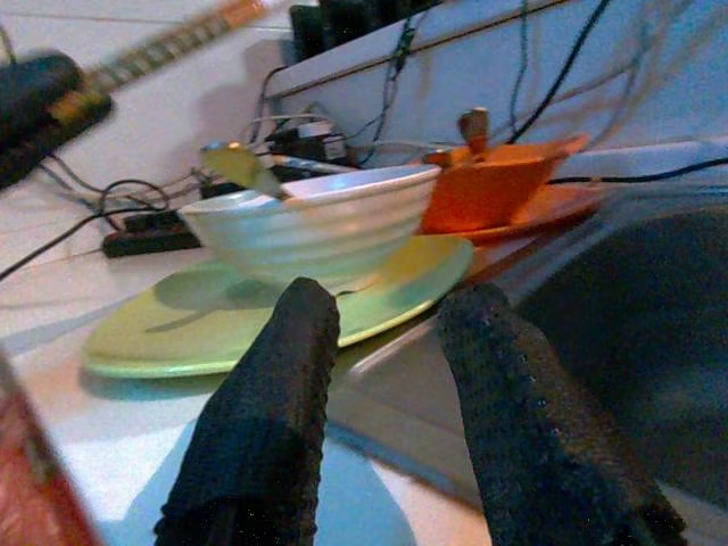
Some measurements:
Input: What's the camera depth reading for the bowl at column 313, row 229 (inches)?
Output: 8.6
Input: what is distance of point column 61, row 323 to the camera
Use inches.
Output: 14.6
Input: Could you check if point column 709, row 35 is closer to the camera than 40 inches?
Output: Yes
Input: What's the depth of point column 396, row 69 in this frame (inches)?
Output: 23.4
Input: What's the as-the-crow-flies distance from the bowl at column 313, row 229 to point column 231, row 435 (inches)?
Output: 6.4
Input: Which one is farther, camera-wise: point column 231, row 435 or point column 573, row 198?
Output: point column 573, row 198
